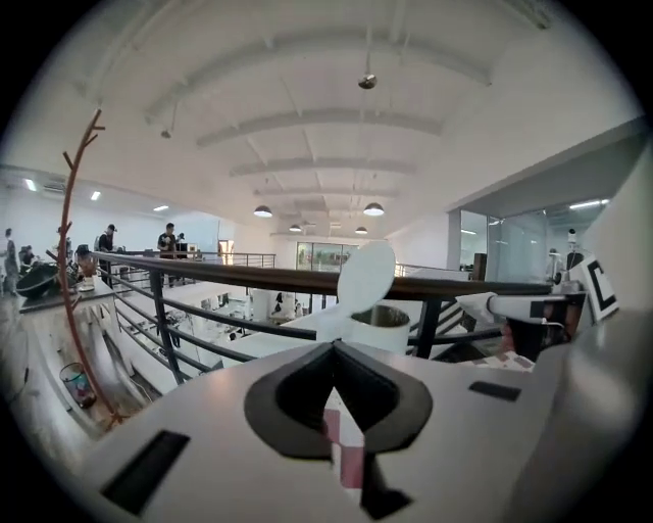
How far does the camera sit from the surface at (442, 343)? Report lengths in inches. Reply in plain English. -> The range from the camera to the surface at (442, 343) is 19.3 inches.
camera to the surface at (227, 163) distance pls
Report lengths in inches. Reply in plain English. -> Looking through the camera, the surface at (227, 163) is about 142.3 inches away.
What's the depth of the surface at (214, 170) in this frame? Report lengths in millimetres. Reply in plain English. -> The surface at (214, 170) is at a depth of 3443 millimetres.
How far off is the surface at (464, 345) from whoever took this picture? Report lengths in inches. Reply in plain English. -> The camera is separated from the surface at (464, 345) by 64.3 inches.
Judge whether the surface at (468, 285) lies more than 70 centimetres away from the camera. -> Nope
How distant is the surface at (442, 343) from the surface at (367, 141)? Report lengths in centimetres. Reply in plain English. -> The surface at (367, 141) and the surface at (442, 343) are 398.5 centimetres apart.
